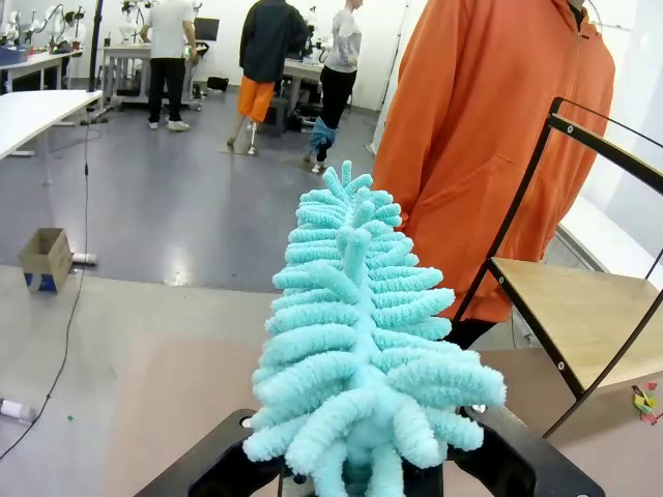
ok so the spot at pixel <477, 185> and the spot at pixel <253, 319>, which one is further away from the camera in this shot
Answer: The spot at pixel <253, 319>
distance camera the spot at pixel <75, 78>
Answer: About 4.09 m
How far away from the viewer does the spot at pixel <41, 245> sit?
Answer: About 1.46 m
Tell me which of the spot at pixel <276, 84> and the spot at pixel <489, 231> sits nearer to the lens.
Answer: The spot at pixel <489, 231>
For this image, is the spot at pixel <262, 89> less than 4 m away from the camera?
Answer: Yes
